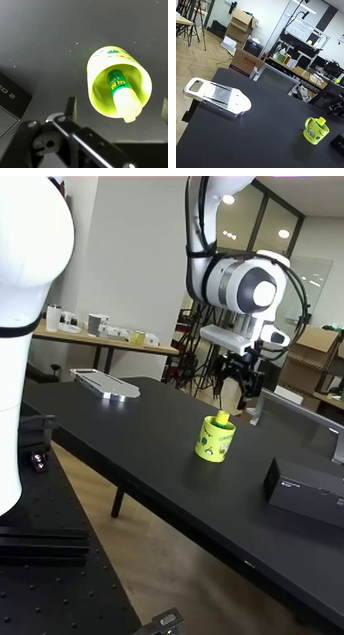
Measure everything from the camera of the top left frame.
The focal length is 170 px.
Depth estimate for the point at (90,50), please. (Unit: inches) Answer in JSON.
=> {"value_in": 12.0}
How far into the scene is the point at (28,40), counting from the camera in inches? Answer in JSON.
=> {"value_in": 11.6}
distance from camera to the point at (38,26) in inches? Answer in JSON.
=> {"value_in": 11.3}
